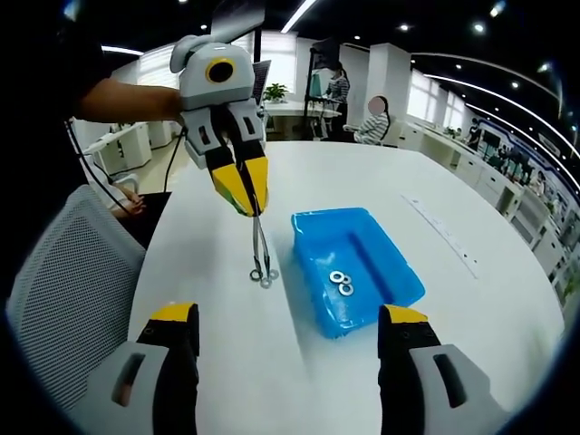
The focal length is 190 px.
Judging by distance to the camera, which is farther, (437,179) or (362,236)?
(437,179)

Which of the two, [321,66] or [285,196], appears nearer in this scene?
[285,196]

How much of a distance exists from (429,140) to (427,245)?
9.650 feet

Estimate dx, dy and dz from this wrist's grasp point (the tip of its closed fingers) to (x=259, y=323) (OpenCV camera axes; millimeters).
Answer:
(-39, 52, 64)

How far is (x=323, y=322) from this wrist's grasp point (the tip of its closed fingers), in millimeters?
70

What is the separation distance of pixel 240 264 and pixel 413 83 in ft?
18.20

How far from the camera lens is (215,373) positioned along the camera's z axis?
0.14 m

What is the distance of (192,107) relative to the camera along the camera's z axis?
5.81 inches

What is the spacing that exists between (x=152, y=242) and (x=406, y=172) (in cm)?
76.1

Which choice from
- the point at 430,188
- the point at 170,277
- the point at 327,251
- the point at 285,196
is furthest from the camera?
the point at 430,188

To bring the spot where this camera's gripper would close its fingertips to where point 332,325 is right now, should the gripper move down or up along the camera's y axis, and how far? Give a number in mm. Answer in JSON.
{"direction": "down", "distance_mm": 31}

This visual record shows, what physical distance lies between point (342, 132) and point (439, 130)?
382.2 centimetres

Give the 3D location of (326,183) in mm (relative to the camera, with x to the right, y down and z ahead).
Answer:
(87, -94, 458)

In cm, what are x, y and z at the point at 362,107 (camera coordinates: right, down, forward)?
(166.7, -265.4, 364.7)

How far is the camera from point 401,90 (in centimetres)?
293.6

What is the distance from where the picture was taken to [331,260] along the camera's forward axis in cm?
26.7

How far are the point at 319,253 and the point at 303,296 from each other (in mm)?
77

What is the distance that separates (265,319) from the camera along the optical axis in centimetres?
19.5

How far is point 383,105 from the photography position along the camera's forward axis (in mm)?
1605

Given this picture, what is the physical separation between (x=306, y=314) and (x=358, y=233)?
15.8 centimetres

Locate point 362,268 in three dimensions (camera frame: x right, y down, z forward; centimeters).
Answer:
(10.3, 6.7, 25.6)

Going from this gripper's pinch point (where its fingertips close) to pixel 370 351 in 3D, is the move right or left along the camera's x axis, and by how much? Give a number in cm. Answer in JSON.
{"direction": "right", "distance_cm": 8.4}

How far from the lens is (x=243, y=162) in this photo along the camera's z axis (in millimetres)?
158

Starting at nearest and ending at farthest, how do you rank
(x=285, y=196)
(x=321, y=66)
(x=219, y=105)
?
(x=219, y=105)
(x=285, y=196)
(x=321, y=66)

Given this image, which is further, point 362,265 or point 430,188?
point 430,188

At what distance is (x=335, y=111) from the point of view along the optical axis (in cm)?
204.1

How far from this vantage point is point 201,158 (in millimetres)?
148
